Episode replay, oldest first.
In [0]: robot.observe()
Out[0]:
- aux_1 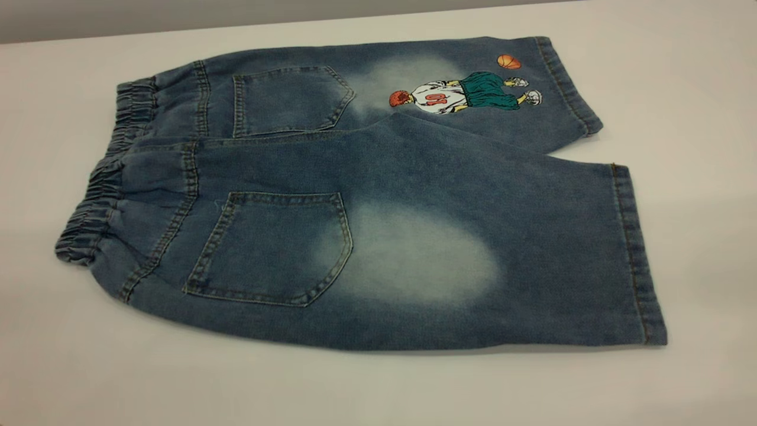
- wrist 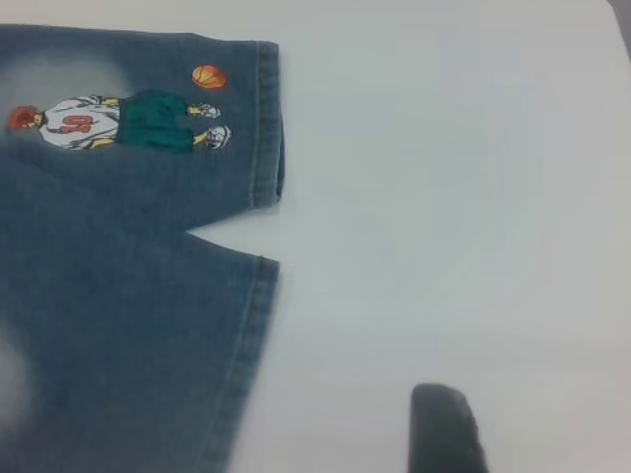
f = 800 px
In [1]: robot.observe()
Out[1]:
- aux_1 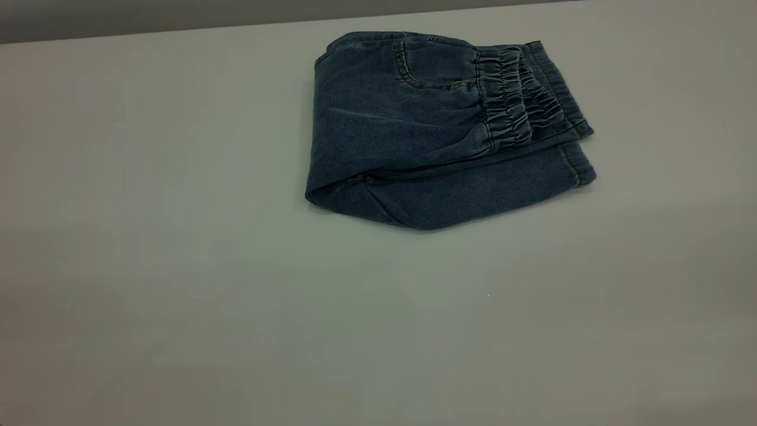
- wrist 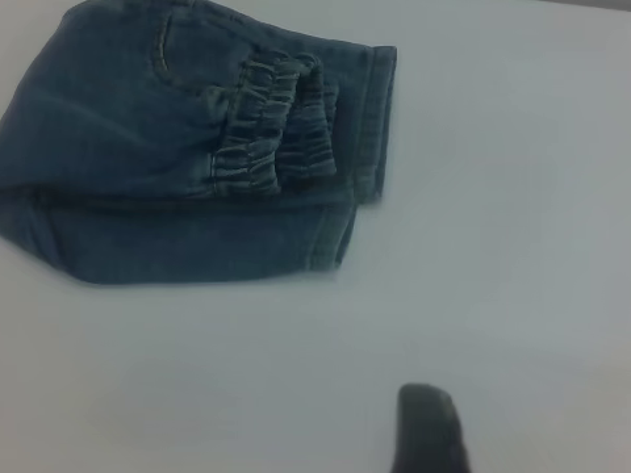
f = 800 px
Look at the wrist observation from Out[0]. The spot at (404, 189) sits 58.6 cm from the camera.
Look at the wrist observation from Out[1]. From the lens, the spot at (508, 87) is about 66.1 cm away.
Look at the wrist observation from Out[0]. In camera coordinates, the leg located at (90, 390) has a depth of 47.9 cm.
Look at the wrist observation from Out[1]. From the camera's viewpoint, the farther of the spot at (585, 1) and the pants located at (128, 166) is the spot at (585, 1).
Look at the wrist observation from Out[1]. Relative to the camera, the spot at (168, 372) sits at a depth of 49.1 cm.
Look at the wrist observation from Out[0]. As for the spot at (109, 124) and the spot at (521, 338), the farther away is the spot at (109, 124).
